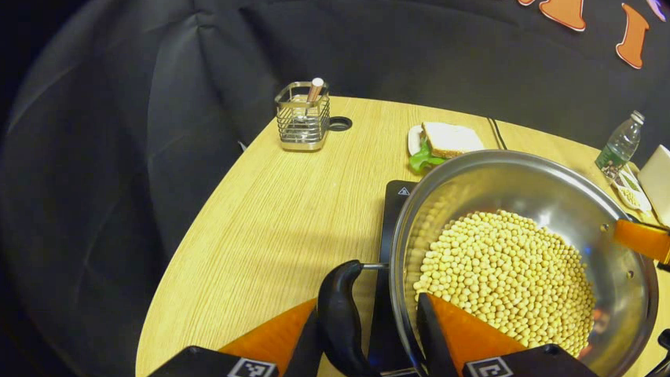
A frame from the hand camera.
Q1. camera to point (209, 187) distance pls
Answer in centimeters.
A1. Roughly 69 centimeters.

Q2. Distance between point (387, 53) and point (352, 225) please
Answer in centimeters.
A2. They're about 42 centimeters apart.

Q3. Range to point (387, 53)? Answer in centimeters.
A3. The depth is 45 centimeters.

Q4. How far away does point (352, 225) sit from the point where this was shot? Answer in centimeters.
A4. 27 centimeters.

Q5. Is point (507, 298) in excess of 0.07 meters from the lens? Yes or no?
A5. Yes.

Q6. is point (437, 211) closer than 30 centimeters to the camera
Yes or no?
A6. Yes.

